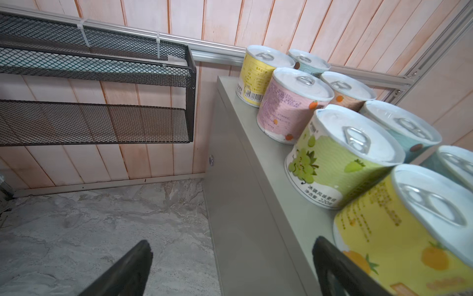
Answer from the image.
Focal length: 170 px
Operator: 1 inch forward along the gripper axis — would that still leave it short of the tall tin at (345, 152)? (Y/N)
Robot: Y
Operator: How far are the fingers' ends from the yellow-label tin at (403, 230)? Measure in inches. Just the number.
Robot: 3.9
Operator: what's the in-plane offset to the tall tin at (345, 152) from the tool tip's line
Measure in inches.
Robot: 3.4 right, then 1.3 up
